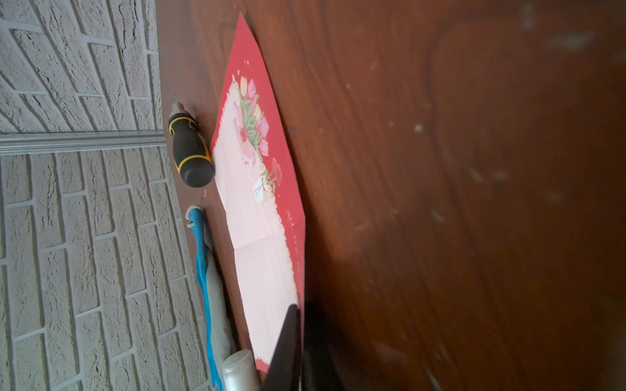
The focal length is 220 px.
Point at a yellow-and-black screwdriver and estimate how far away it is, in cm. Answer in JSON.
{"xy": [192, 158], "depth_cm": 17.5}
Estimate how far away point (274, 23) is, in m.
0.08
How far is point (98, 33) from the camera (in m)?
0.39
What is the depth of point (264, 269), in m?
0.13
